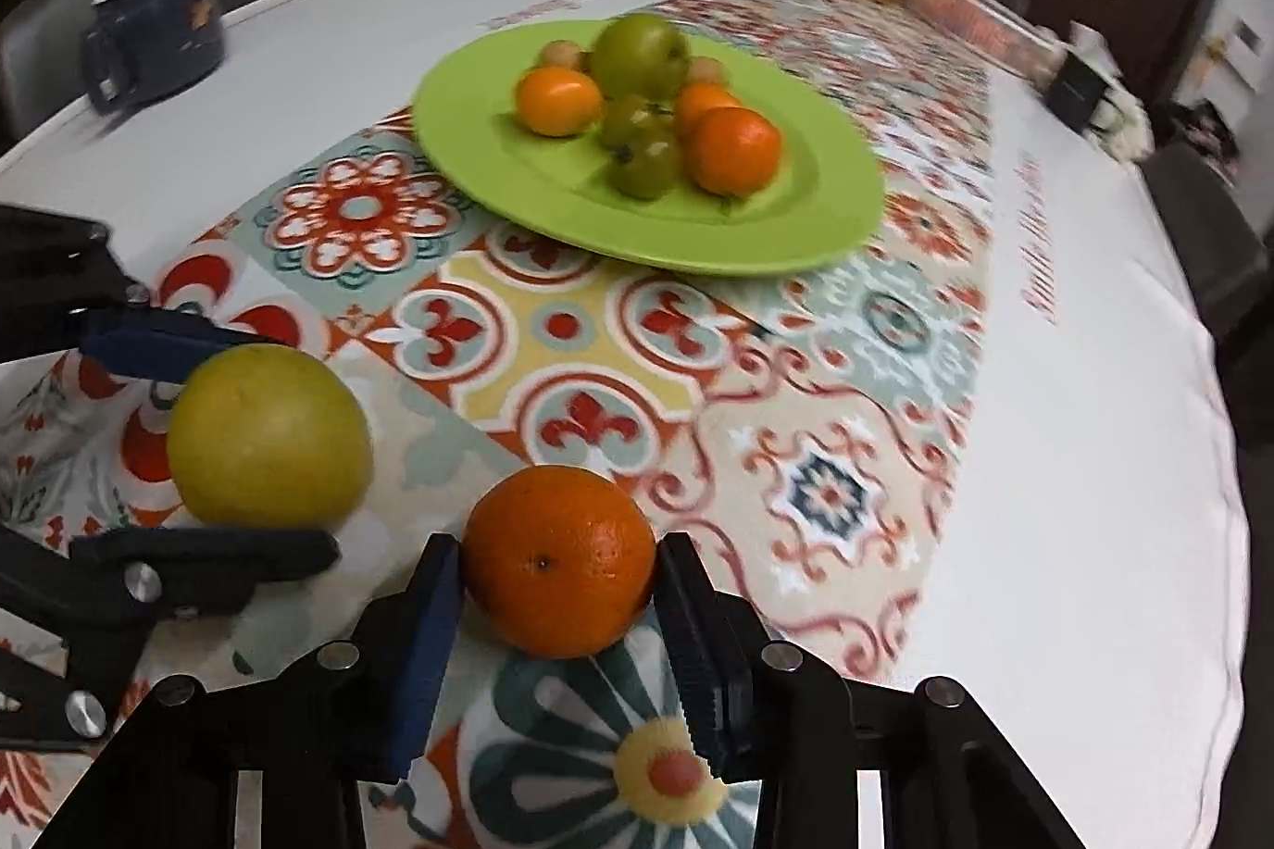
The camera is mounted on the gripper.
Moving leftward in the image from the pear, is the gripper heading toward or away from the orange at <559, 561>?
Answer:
away from
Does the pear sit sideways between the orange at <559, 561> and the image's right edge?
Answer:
no
